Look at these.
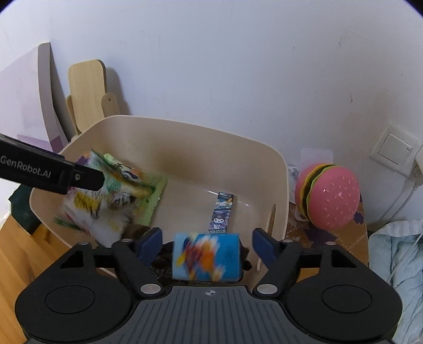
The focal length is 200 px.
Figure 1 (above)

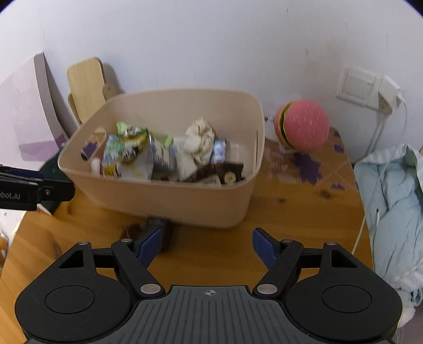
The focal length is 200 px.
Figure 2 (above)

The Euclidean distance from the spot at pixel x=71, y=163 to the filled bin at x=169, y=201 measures 20.2 cm.
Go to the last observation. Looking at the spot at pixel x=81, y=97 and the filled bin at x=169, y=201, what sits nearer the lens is the filled bin at x=169, y=201.
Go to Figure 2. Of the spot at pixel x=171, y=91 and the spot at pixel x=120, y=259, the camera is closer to the spot at pixel x=120, y=259.
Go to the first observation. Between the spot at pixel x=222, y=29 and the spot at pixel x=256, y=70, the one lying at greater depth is the spot at pixel x=256, y=70.
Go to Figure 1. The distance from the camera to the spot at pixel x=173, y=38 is 22.5 cm.
